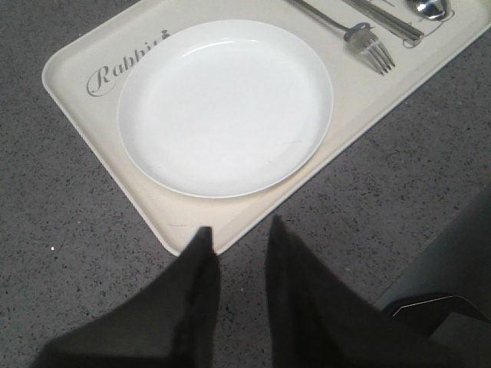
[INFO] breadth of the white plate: 18 centimetres
